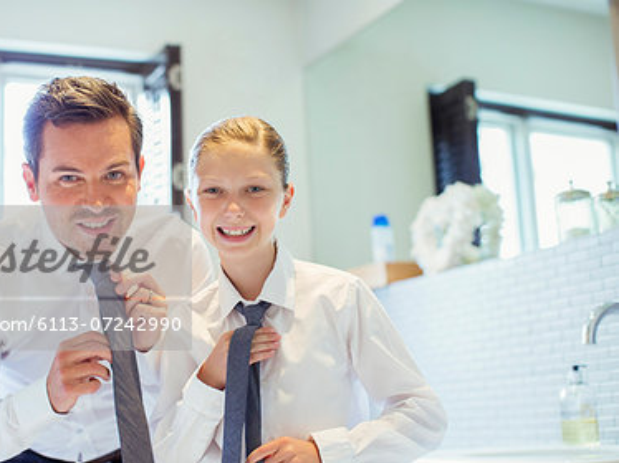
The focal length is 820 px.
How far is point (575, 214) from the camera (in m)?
1.98
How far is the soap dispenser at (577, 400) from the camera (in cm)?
184.0
